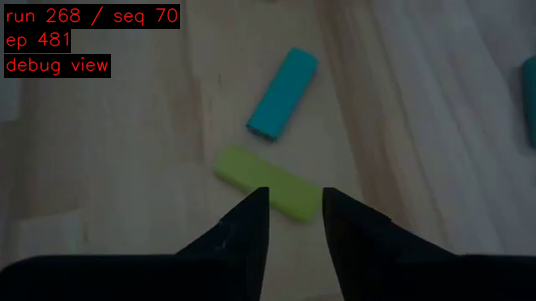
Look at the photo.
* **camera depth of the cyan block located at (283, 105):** 20.2 cm
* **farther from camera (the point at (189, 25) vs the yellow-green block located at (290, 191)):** the point at (189, 25)
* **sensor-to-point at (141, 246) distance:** 18.4 cm
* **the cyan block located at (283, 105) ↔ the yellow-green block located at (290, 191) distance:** 6.4 cm
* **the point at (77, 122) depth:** 20.9 cm
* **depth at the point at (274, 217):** 19.1 cm
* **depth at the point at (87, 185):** 19.5 cm
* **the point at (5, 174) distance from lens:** 19.7 cm
